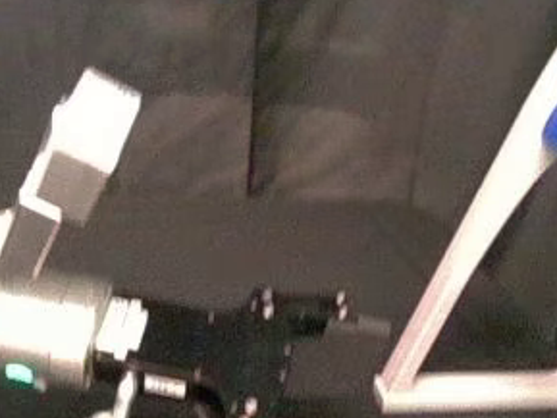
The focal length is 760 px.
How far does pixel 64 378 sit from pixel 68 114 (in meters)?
0.151

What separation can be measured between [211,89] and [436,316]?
1.230 ft

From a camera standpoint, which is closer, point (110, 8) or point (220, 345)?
point (220, 345)

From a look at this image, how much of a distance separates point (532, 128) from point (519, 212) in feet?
1.412

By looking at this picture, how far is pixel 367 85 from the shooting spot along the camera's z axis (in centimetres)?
80.1

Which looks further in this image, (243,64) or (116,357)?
(243,64)

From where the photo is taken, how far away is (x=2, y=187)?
777 mm

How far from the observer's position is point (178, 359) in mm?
366

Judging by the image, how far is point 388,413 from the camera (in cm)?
52.6

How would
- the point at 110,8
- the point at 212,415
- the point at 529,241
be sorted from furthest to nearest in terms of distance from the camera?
the point at 529,241, the point at 110,8, the point at 212,415

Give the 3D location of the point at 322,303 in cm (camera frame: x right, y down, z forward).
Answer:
(2.3, 5.2, 41.0)

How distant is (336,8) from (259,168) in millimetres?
182

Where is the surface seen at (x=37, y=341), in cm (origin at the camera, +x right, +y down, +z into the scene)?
(-11.6, 6.4, 35.5)

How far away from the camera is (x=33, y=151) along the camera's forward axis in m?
0.765

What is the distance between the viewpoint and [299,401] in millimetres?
526

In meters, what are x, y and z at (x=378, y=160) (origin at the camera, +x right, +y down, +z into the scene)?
(0.108, -0.051, 0.844)

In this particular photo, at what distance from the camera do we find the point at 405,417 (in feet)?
1.720

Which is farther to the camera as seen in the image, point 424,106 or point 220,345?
point 424,106

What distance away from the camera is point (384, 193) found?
865mm

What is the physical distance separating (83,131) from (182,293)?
392 mm

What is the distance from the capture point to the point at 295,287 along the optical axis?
673 millimetres

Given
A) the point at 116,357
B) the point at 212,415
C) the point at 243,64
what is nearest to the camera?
the point at 116,357

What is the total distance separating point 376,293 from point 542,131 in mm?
270
